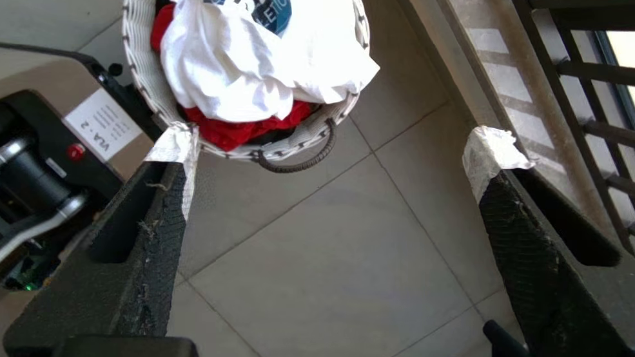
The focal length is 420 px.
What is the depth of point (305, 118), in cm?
73.9
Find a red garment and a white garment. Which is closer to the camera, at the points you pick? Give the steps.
Red garment: at (165, 14), depth ≈ 67.0 cm
White garment: at (262, 48), depth ≈ 55.2 cm
Depths: 55.2 < 67.0
Answer: white garment
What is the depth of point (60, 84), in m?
0.736
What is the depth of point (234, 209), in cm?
117.1
